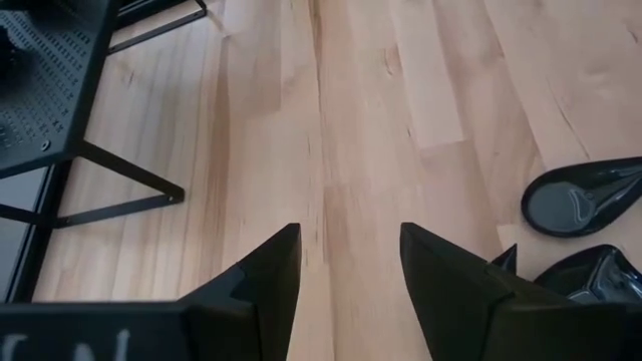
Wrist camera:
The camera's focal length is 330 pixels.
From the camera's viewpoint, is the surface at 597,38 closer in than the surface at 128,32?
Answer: yes
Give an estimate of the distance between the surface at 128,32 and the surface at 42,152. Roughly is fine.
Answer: 39 centimetres
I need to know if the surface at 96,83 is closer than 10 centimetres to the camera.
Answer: no
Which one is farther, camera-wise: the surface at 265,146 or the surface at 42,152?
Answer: the surface at 265,146
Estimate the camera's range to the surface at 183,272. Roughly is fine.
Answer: 34 centimetres
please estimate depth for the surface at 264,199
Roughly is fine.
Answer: 33 centimetres
